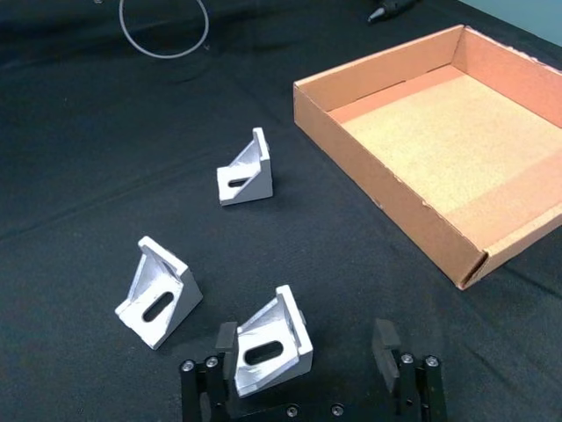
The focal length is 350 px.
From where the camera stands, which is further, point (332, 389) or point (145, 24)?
point (145, 24)

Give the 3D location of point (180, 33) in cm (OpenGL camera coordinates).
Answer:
(-12.7, 22.7, -43.8)

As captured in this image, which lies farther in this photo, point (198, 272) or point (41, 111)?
point (41, 111)

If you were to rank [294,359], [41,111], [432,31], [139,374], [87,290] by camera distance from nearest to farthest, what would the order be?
[294,359] < [139,374] < [87,290] < [41,111] < [432,31]

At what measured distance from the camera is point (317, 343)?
197 millimetres

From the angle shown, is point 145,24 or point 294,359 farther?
point 145,24

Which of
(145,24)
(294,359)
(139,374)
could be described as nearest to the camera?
(294,359)

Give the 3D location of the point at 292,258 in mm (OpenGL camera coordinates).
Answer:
(8, -31, -232)

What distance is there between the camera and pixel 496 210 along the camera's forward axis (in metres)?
0.25

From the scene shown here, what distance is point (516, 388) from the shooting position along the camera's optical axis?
7.07 inches

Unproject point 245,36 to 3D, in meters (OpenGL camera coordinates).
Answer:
(-0.044, 0.220, -0.433)

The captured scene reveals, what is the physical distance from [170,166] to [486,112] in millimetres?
292

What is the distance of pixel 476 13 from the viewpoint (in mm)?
453

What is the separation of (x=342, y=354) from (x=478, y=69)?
322mm

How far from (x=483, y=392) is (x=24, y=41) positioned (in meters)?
0.59

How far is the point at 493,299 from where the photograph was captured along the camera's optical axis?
0.21m

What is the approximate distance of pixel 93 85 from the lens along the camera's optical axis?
371 millimetres

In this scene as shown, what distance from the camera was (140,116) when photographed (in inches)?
13.19

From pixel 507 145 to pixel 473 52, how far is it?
0.388 ft

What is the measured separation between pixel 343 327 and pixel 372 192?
0.10 meters

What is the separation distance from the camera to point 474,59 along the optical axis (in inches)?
13.74

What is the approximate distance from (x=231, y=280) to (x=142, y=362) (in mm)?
68

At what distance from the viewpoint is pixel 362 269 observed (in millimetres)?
225
